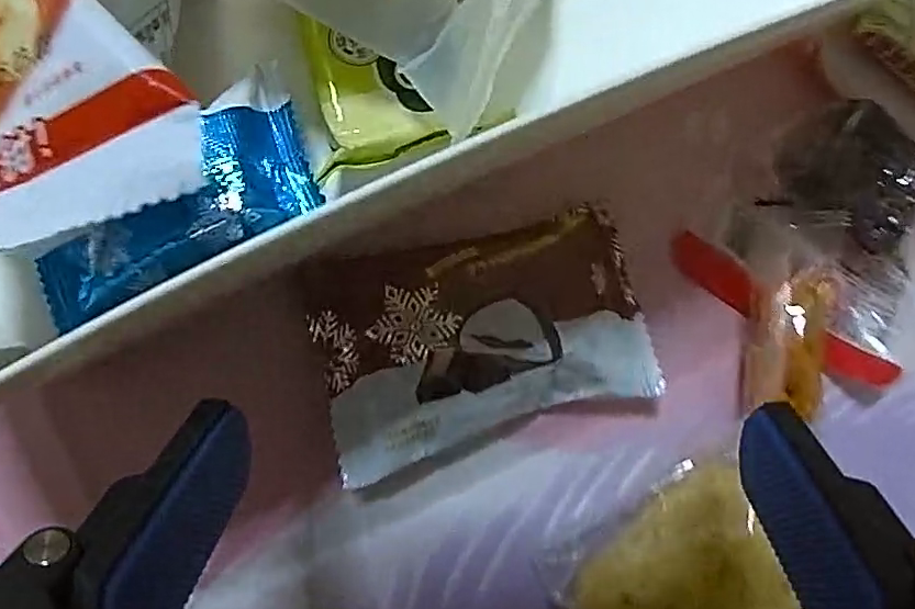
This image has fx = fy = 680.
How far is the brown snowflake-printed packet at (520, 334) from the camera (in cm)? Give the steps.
Physical size ≈ 8.0 cm
Opposite edges: (325, 378), (638, 308)
Size in the image = sqrt((638 - 325)^2 + (378 - 308)^2) = 321 px
Distance = focal length * physical size / size in the image = 680 * 8.0 / 321 = 16.9 cm
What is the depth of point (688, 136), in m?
0.180
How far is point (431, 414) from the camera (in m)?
0.154
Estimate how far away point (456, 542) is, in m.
0.157
